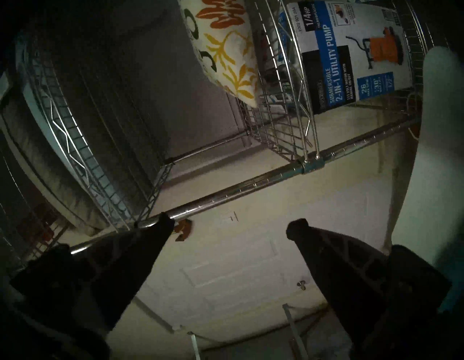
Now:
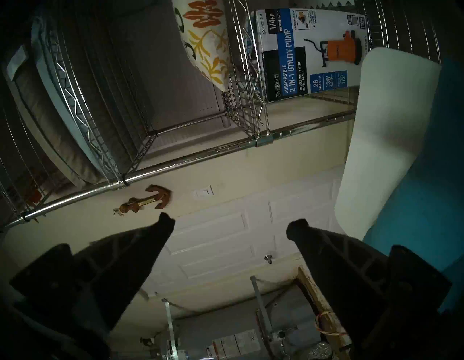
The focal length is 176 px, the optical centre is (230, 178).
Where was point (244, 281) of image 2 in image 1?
[276, 310]
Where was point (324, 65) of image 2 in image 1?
[370, 67]
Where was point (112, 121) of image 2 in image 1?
[120, 154]
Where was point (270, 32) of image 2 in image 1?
[307, 29]
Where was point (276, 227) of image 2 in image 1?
hidden
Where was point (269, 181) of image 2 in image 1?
[299, 201]
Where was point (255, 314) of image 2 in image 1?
[289, 343]
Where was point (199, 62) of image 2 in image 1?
[221, 73]
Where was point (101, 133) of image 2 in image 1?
[104, 171]
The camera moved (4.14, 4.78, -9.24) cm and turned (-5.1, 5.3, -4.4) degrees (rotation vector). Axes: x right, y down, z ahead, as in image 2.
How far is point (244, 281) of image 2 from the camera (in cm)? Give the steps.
Same point in image 1: (276, 310)
Lens distortion: too large to triangulate
Depth ≈ 156.7 cm
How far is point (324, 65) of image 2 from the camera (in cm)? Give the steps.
Same point in image 1: (370, 67)
Lens distortion: too large to triangulate
Depth ≈ 38.9 cm
